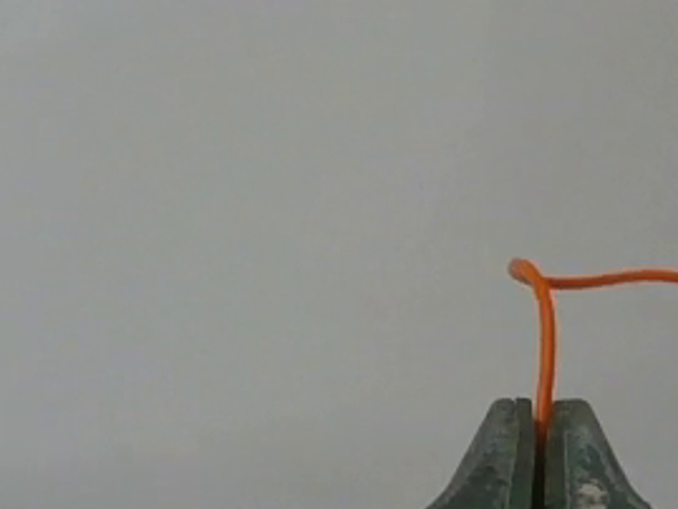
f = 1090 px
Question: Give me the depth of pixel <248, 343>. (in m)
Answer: 0.522 m.

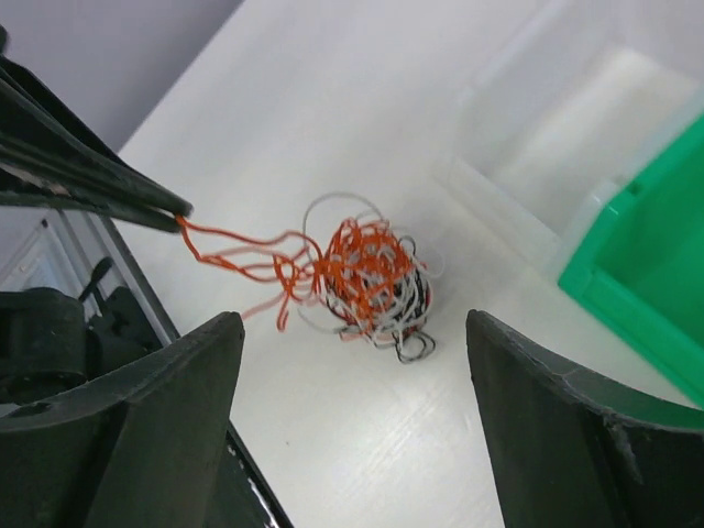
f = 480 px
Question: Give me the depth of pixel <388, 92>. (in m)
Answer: 0.436 m.

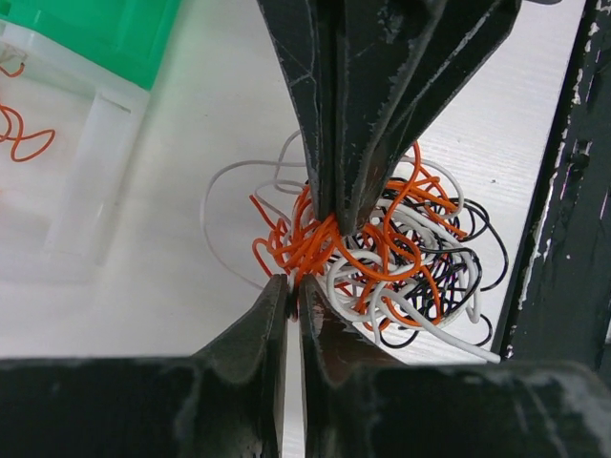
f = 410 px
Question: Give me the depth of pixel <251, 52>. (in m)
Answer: 0.275 m.

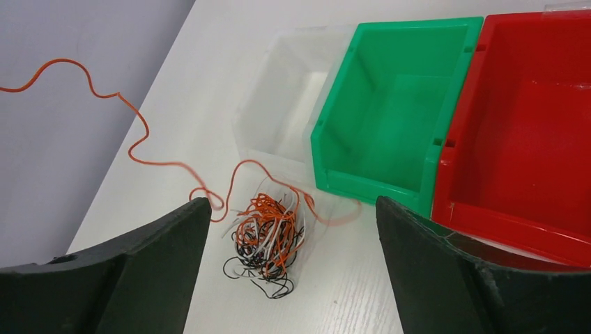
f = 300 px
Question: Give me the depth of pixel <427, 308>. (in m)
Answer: 0.092 m.

